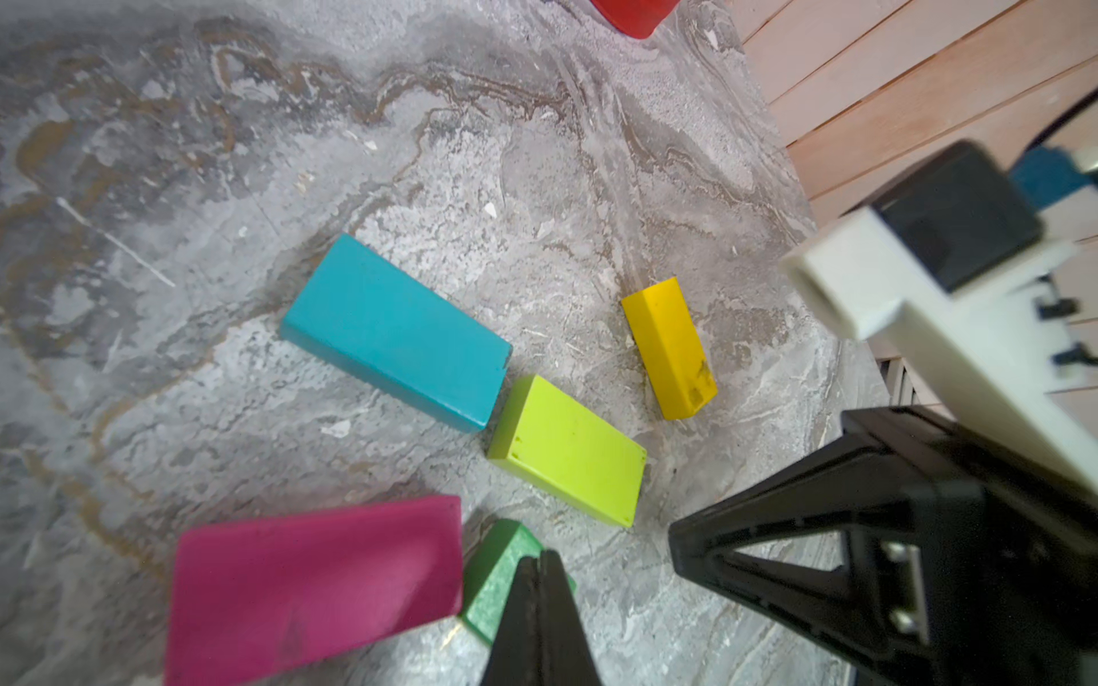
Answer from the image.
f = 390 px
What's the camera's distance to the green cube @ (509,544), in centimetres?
Approximately 11.6 cm.
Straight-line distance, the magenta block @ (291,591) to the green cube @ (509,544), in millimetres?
About 56 mm.
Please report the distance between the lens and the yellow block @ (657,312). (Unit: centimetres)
Roughly 17.6 cm.
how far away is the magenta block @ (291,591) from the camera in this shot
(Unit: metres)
I'd say 0.083 m.
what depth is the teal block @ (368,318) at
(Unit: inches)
Estimated at 4.0 in.
